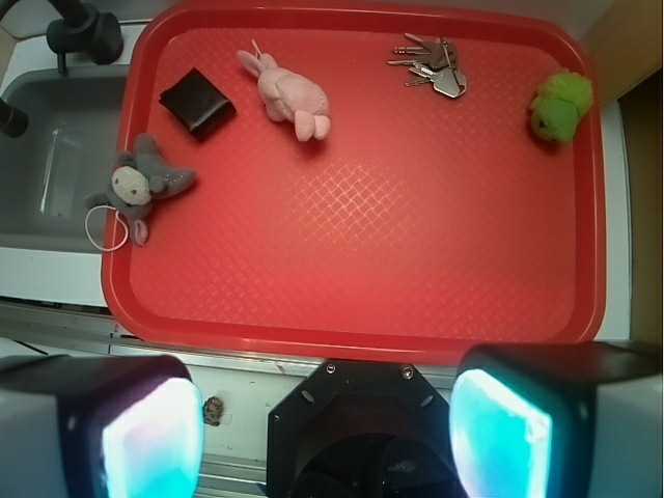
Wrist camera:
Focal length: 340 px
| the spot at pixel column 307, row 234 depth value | 28.5 cm |
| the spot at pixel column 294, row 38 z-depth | 30.2 cm |
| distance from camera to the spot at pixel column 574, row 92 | 25.2 cm |
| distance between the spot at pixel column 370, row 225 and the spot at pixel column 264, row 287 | 10.2 cm |
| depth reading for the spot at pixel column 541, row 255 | 27.9 cm |
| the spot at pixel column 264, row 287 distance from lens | 28.2 cm |
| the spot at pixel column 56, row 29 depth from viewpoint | 28.8 cm |
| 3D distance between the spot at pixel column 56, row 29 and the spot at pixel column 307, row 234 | 30.7 cm |
